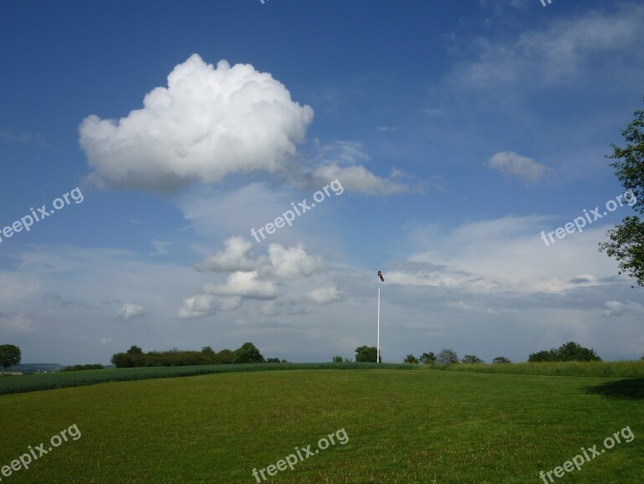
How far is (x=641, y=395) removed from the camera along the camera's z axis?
34.4 m

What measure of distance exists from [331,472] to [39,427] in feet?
70.9

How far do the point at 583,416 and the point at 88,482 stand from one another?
78.6ft

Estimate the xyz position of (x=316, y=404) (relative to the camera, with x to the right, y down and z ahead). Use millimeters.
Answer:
(-379, 12043, 36390)

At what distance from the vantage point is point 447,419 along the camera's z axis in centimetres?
2722

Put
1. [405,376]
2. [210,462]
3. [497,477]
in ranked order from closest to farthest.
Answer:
[497,477] < [210,462] < [405,376]

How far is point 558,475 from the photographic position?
16.9 m

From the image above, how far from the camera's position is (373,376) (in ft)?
231

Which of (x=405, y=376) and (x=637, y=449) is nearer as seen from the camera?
(x=637, y=449)

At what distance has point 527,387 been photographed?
147 feet

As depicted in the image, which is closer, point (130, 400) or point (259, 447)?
point (259, 447)

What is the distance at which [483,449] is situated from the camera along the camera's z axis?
2043 centimetres

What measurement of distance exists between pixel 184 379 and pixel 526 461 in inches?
2695

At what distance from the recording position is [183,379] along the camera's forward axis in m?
76.0

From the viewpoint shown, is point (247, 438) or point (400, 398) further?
point (400, 398)

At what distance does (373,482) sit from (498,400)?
67.2 ft

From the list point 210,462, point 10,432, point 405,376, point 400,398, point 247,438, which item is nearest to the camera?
point 210,462

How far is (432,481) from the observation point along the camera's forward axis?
16675 mm

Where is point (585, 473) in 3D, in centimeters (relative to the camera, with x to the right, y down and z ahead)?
(913, 802, 1699)

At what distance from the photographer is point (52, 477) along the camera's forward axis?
19359 mm

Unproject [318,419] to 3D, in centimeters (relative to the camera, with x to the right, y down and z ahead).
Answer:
(-20, 1055, 2916)

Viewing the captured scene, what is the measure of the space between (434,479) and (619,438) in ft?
32.1

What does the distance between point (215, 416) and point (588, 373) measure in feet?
175
